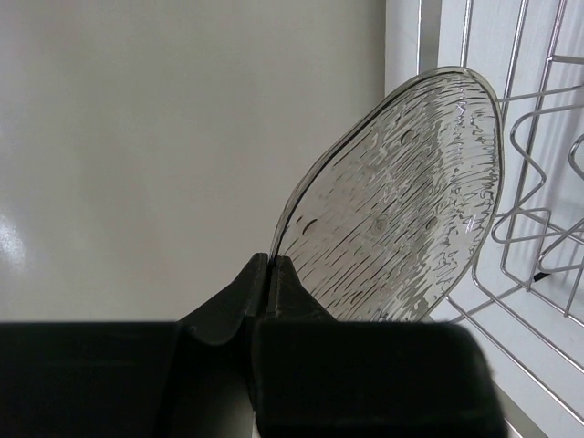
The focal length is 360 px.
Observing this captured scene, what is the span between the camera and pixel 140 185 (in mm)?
403

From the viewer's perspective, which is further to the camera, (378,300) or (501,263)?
(501,263)

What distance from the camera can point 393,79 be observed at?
1.361ft

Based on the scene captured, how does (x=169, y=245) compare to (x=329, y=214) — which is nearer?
(x=329, y=214)

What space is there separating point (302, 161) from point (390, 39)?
169mm

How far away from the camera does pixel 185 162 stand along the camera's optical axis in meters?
0.408

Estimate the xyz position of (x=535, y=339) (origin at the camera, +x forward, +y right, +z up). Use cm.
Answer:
(32.6, 23.0, -10.8)

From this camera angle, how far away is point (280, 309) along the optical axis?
0.285 feet

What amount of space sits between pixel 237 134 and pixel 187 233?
0.456 feet

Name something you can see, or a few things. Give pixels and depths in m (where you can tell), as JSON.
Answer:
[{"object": "silver wire dish rack", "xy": [538, 182]}, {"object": "pale translucent grey plate", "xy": [401, 202], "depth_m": 0.178}]

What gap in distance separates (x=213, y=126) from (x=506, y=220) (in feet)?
1.009

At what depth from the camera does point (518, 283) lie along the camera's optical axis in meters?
0.323

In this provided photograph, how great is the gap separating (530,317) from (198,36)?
0.412 m

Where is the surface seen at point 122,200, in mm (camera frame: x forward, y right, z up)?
(403, -184, 25)

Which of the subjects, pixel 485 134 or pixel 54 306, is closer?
pixel 485 134

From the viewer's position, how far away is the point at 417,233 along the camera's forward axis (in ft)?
0.640

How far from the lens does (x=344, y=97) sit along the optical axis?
435 millimetres

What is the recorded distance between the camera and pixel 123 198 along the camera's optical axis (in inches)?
15.86
